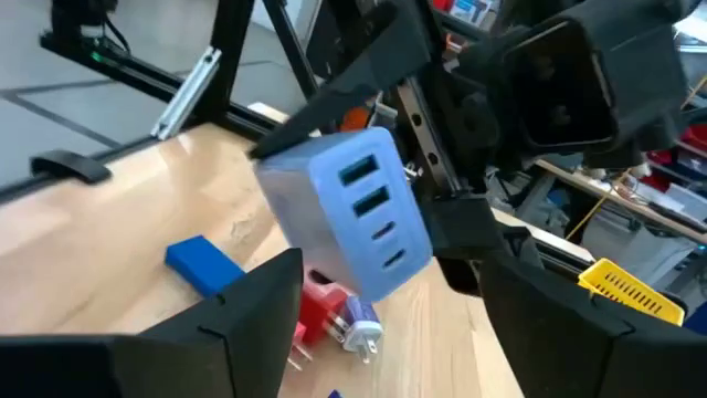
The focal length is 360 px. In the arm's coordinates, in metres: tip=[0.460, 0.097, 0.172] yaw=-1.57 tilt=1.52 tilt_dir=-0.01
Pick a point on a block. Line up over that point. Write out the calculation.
Block: at (348, 216)
Going straight down, the gripper lands at: (390, 261)
Gap right in the picture ~ -0.018 m
Gap up in the picture ~ -0.007 m, after correcting for the viewing angle (in raw pixels, the point is above the landing spot)
Picture right, in the arm's axes = (cos(yaw), sin(yaw)) = (cos(-1.57), sin(-1.57)) = (0.001, -1.000)
Picture up, in the arm's axes = (-sin(yaw), cos(yaw)) = (1.000, 0.001)
Move = gap right * picture right + gap up * picture up = -0.018 * (0.001, -1.000) + (-0.007) * (1.000, 0.001) = (-0.007, 0.018) m
Target = tip + move = (0.460, 0.097) + (-0.007, 0.018) = (0.453, 0.115) m
Length of the move = sqrt((-0.007)**2 + 0.018**2) = 0.019 m
Lined up before the move (within 0.02 m)? 0.019 < 0.02, so yes
